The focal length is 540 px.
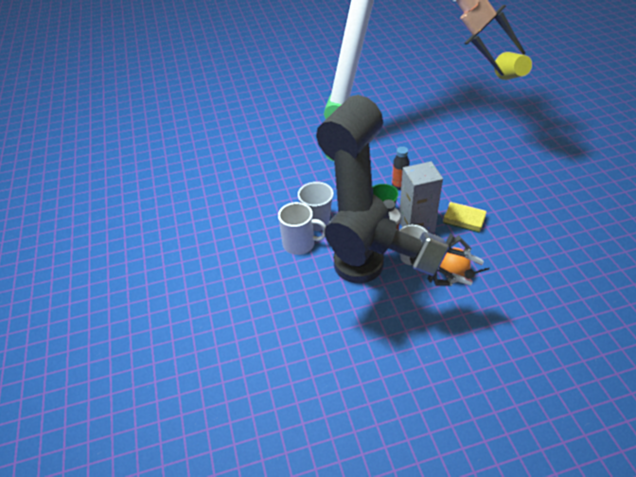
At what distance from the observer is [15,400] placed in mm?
1141

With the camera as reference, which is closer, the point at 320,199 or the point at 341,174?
the point at 341,174

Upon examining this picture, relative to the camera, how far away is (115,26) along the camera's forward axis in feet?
7.698

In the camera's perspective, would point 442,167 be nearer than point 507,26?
No

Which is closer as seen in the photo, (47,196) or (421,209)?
(421,209)

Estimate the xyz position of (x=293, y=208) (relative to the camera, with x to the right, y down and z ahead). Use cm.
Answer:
(-6.2, -7.6, 137.5)

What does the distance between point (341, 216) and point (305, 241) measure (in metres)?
0.320

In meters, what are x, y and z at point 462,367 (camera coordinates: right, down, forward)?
(0.307, 0.274, 1.142)

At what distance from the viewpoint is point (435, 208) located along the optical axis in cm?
135.0

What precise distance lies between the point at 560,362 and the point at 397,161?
25.42 inches

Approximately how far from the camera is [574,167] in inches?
61.56

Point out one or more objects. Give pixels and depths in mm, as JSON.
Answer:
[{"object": "mug", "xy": [300, 234], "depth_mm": 1331}, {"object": "sponge", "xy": [465, 217], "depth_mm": 1410}, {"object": "cup", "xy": [317, 197], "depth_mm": 1442}, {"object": "bottle", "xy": [398, 166], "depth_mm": 1468}]

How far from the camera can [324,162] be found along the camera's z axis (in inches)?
64.43

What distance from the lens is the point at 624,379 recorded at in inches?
43.52

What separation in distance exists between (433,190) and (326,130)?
39.0 centimetres

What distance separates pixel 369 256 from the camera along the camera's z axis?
128.6 centimetres

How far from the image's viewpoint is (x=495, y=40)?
2.099 metres

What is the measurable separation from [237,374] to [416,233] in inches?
21.64
